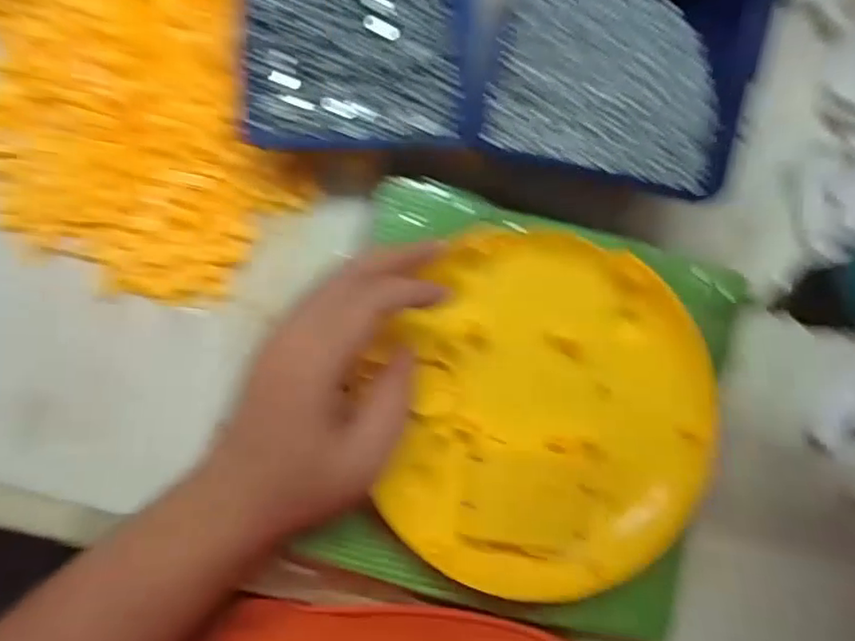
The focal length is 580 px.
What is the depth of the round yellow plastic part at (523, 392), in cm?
30.6
